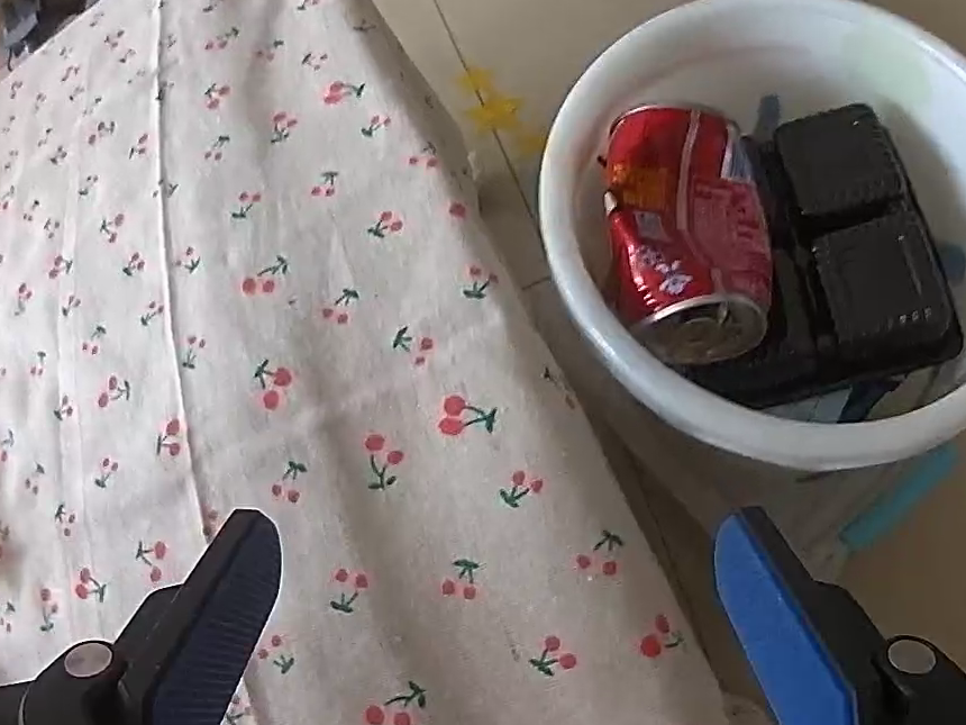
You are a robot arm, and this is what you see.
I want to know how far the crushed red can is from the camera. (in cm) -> From the viewpoint of this photo, the crushed red can is 23.3 cm away.
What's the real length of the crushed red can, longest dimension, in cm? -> At full length, the crushed red can measures close to 9.1 cm.
